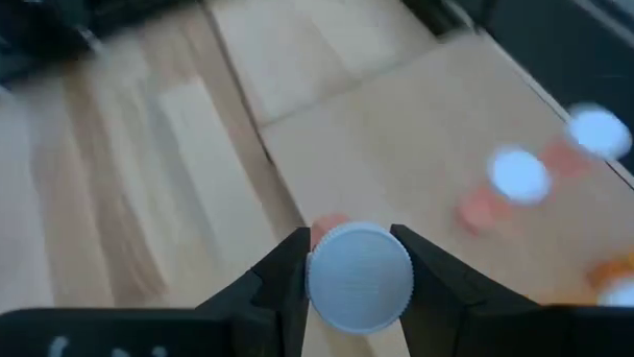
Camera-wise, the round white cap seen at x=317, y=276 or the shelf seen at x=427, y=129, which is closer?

the round white cap

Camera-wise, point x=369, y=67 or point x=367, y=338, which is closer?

point x=367, y=338

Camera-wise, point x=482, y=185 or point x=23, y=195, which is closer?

point x=482, y=185

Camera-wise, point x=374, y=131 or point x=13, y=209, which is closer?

point x=374, y=131

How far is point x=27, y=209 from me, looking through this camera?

27.3 cm

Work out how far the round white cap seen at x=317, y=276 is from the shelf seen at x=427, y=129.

17.7 cm

